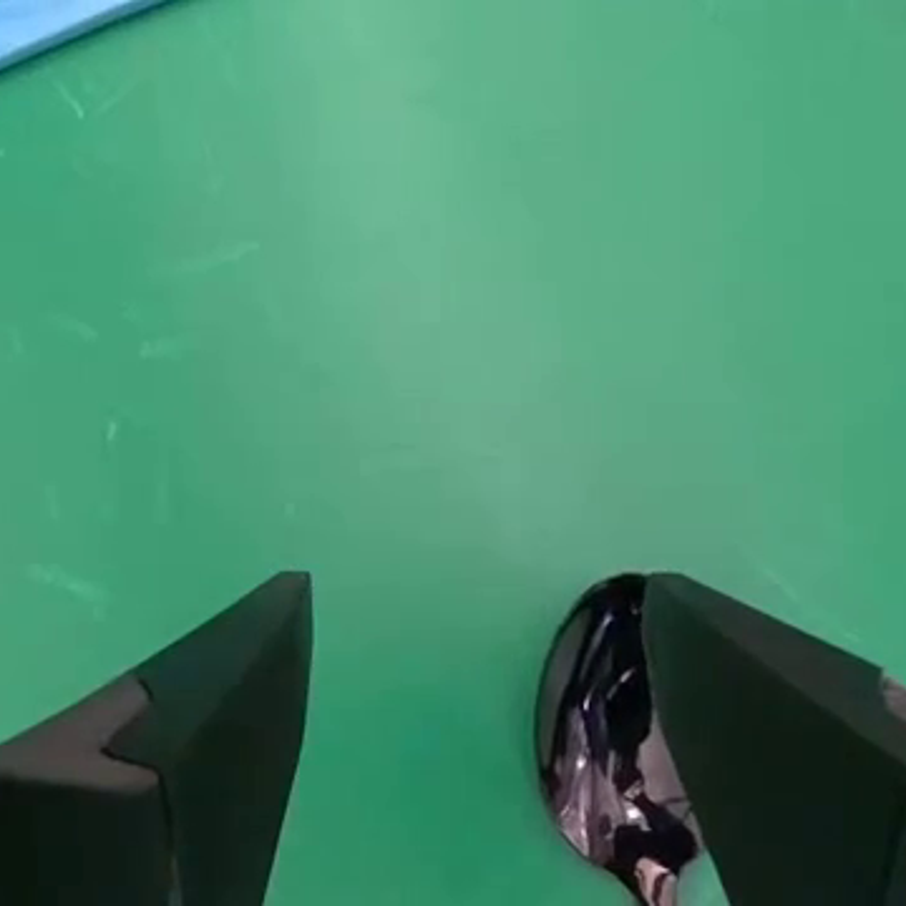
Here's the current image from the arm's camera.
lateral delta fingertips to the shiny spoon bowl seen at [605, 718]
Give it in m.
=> right 0.028
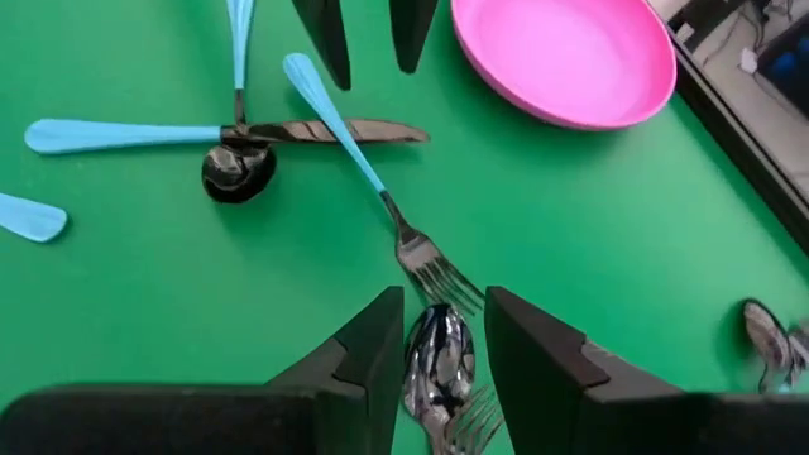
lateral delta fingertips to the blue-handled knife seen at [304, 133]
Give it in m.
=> left 0.075
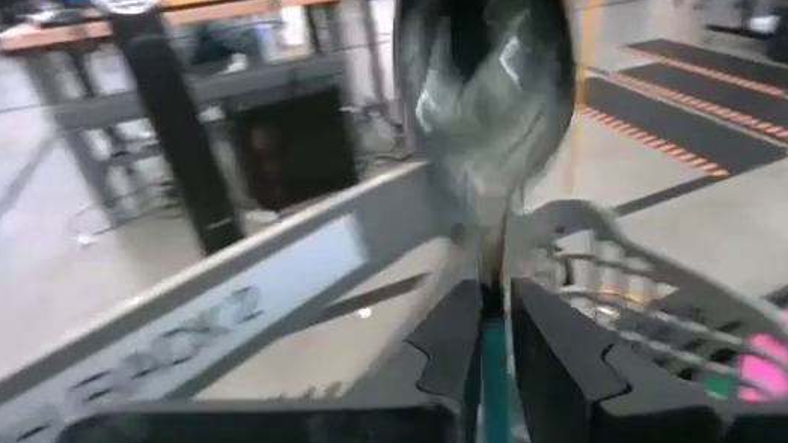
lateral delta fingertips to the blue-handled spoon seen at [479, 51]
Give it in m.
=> left 0.004
